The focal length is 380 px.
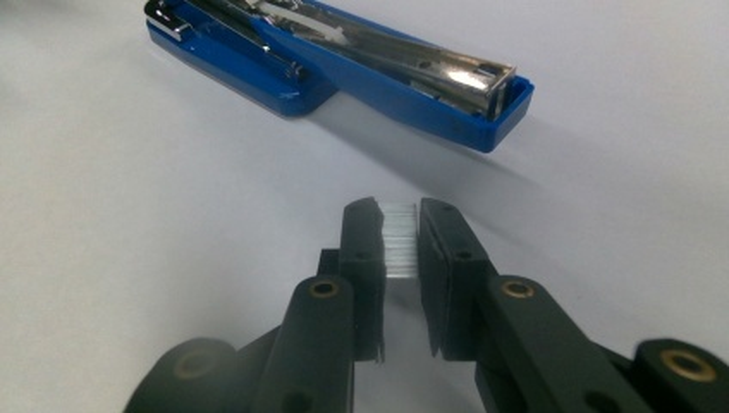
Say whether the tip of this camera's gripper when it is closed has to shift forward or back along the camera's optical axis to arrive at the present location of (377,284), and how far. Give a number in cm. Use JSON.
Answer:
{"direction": "back", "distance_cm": 3.8}

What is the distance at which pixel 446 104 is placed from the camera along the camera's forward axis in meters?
0.112

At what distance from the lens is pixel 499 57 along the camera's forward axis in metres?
0.172

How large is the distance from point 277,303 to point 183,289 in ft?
0.112

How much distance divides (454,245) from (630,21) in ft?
0.575

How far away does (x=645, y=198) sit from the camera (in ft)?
0.406

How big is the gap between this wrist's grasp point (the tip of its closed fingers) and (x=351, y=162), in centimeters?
4.4

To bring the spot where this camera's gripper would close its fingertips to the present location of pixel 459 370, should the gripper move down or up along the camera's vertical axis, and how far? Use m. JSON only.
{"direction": "down", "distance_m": 0.038}

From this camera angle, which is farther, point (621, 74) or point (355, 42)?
point (621, 74)

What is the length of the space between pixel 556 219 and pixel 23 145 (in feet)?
0.771

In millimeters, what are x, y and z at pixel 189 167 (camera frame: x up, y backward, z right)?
(16, -156, -73)

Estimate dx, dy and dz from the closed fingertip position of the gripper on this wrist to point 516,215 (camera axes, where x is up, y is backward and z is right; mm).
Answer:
(3, -13, 43)

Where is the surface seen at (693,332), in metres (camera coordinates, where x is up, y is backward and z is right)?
(-0.034, -0.100, 0.089)

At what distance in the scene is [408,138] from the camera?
15.1 centimetres

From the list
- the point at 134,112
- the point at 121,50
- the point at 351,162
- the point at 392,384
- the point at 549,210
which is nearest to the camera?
the point at 392,384

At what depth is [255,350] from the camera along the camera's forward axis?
0.197 feet

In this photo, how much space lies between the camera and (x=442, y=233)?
3.18 inches

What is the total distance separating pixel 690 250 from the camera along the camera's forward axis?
0.369ft

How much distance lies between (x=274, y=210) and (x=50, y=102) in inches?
6.00

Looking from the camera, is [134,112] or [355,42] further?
[134,112]

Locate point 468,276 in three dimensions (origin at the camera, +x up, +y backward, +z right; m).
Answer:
(-0.014, -0.072, 0.020)

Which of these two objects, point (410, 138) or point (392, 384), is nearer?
point (392, 384)

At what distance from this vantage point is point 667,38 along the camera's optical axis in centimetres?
16.6

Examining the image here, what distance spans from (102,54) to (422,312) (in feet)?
0.760

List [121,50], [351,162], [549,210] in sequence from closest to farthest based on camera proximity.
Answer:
[549,210] → [351,162] → [121,50]

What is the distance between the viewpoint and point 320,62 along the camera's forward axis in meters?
0.140

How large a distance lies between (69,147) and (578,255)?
216 millimetres
